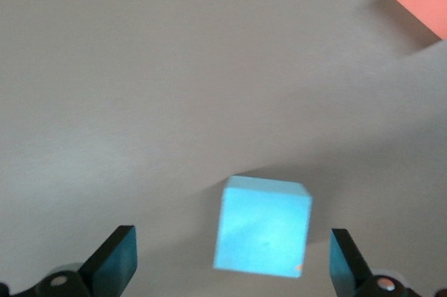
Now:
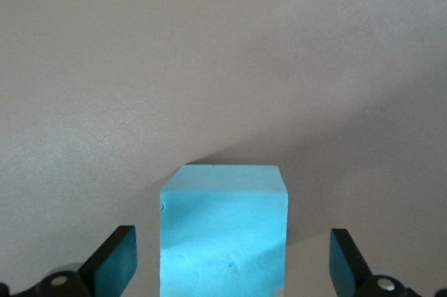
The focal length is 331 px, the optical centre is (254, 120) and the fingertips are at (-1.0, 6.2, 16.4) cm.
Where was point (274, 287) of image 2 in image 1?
[295, 263]
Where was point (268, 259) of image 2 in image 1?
[292, 242]
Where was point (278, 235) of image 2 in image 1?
[301, 225]
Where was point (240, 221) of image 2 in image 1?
[275, 214]
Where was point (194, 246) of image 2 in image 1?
[241, 228]
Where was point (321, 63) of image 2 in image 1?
[337, 112]
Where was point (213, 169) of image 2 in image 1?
[255, 179]
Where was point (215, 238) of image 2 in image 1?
[256, 224]
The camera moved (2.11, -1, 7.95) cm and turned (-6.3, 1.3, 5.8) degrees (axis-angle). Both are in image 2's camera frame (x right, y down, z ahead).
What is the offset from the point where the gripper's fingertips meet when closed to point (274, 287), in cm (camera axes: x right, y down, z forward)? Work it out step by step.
Match in image 1: (295, 263)
Lens distortion: small
Corrected for the turn = (295, 263) rotated by (6.3, -1.3, -5.8) degrees = (298, 217)
Disparity in y = 217 − 287 = -70 px
Pixels from centre = 217 − 120 = 97 px
Depth = (focal length × move down − pixels from centre × move ahead) / disparity = (331 × (-1) − 97 × 7.95) / (-70) = (-331 − 771.15) / (-70) = -1102.15 / (-70) = 15.7 cm
Right of the camera = (x − centre x) × depth / focal length = (274 − 254) × 15.7 / 331 = 0.9 cm
Down from the camera = (y − centre y) × depth / focal length = (287 − 120) × 15.7 / 331 = 7.9 cm
Offset = (right, down, depth) − fingertips = (0.9, 7.9, 15.7) − (-1.0, 6.2, 16.4) = (1.9, 1.7, -0.7) cm
Would closing now pinch that exact spot? maybe
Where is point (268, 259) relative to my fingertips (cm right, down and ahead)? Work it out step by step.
Match in image 1: (292, 242)
Lens distortion: small
Corrected for the turn = (292, 242) rotated by (6.3, -1.3, -5.8) degrees = (293, 198)
Disparity in y = 198 − 259 = -61 px
Pixels from centre = 198 − 120 = 78 px
Depth = (focal length × move down − pixels from centre × move ahead) / disparity = (331 × (-1) − 78 × 7.95) / (-61) = (-331 − 620.1) / (-61) = -951.1 / (-61) = 15.6 cm
Right of the camera = (x − centre x) × depth / focal length = (268 − 254) × 15.6 / 331 = 0.7 cm
Down from the camera = (y − centre y) × depth / focal length = (259 − 120) × 15.6 / 331 = 6.6 cm
Offset = (right, down, depth) − fingertips = (0.7, 6.6, 15.6) − (-1.0, 6.2, 16.4) = (1.7, 0.4, -0.8) cm
Would closing now pinch that exact spot? yes
